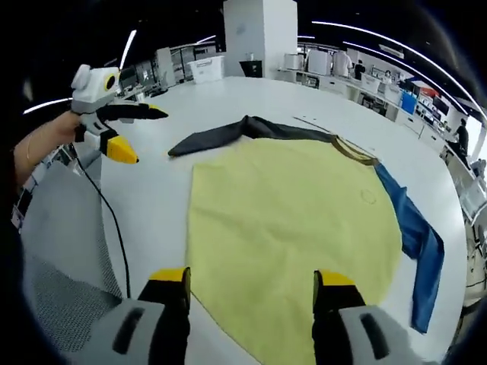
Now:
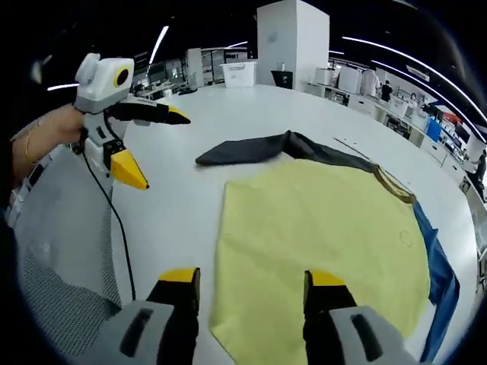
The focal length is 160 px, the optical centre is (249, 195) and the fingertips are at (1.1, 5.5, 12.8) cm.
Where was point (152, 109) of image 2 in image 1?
[135, 108]
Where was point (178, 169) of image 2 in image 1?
[153, 162]
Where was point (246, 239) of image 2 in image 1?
[213, 209]
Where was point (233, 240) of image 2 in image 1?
[202, 210]
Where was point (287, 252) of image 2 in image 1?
[248, 216]
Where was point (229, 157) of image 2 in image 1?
[196, 145]
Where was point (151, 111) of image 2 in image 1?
[134, 110]
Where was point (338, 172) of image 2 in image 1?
[296, 146]
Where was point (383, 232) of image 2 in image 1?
[342, 192]
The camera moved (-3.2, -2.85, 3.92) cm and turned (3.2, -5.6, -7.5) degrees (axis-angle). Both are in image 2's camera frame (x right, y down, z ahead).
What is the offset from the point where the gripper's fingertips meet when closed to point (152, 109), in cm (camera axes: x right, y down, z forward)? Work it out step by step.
In image 1: (135, 108)
Lens distortion: too large to triangulate
Depth by eye ~ 18.3 cm
Right of the camera ~ -14.7 cm
Down from the camera ~ -13.0 cm
Offset = (right, down, depth) - fingertips = (-14.7, -13.0, 18.3) - (1.1, 5.5, 12.8) = (-15.8, -18.5, 5.5) cm
If I closed now, would that point be between the fingertips? no
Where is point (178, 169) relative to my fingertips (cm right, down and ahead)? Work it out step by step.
In image 1: (153, 162)
Lens distortion: too large to triangulate
Depth by eye ~ 29.7 cm
Right of the camera ~ -14.4 cm
Down from the camera ~ -5.1 cm
Offset = (right, down, depth) - fingertips = (-14.4, -5.1, 29.7) - (1.1, 5.5, 12.8) = (-15.5, -10.6, 16.9) cm
If I closed now, would that point be between the fingertips? no
